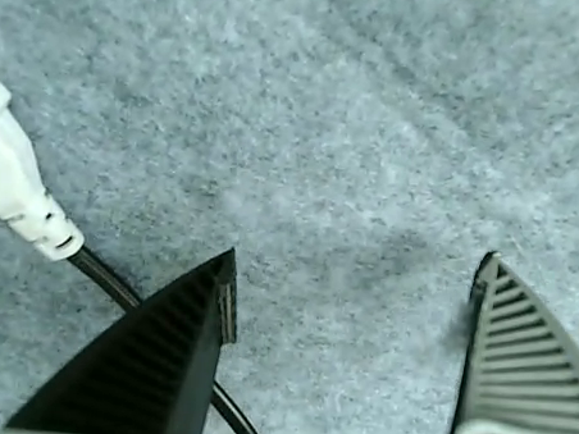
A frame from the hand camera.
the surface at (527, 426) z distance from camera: 0.082 meters.
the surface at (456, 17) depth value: 0.102 meters.
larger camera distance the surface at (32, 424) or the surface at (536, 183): The surface at (536, 183).
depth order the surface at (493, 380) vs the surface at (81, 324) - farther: The surface at (81, 324).
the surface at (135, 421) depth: 0.084 meters.
